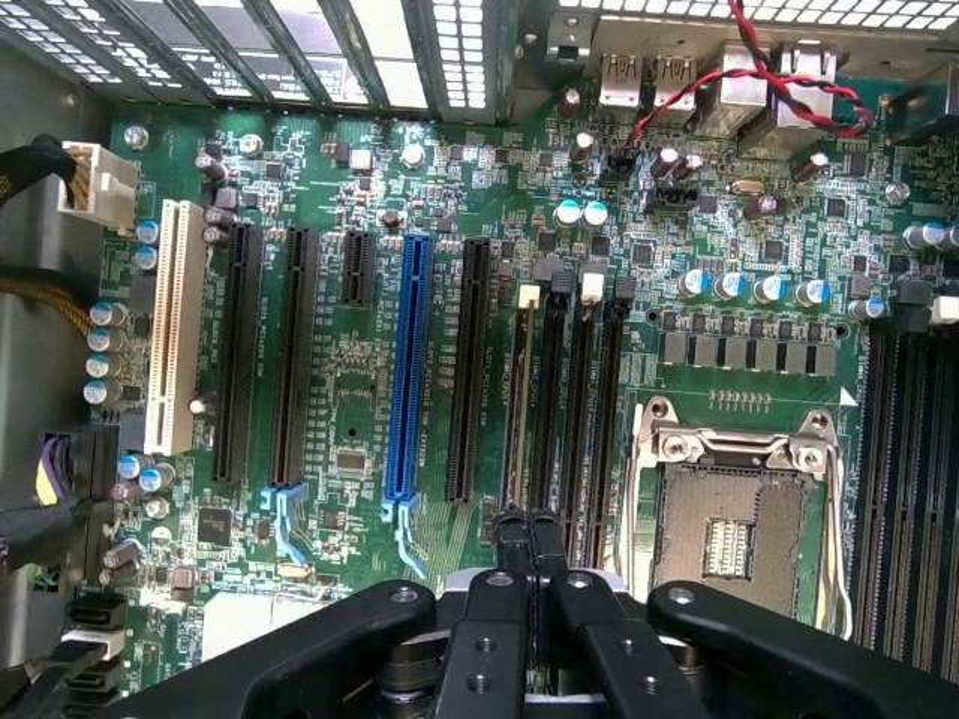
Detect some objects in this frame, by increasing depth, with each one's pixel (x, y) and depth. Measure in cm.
black expansion slot: [562, 283]; 18.8 cm
black expansion slot: [618, 309]; 19.3 cm
silver cylindrical capacitor: [666, 158]; 19.4 cm
white power connector: [111, 199]; 19.4 cm
silver cylindrical capacitor: [760, 207]; 19.5 cm
white expansion slot: [173, 379]; 19.5 cm
silver cylindrical capacitor: [931, 234]; 19.7 cm
silver cylindrical capacitor: [868, 309]; 19.7 cm
silver cylindrical capacitor: [811, 292]; 19.7 cm
silver cylindrical capacitor: [770, 289]; 19.7 cm
silver cylindrical capacitor: [728, 286]; 19.8 cm
silver cylindrical capacitor: [694, 282]; 19.8 cm
black expansion slot: [294, 363]; 19.9 cm
black expansion slot: [237, 334]; 20.0 cm
black expansion slot: [475, 271]; 20.0 cm
silver cylindrical capacitor: [99, 339]; 20.1 cm
silver cylindrical capacitor: [99, 366]; 20.1 cm
silver cylindrical capacitor: [102, 391]; 20.1 cm
silver cylindrical capacitor: [123, 551]; 20.3 cm
silver cylindrical capacitor: [216, 173]; 20.4 cm

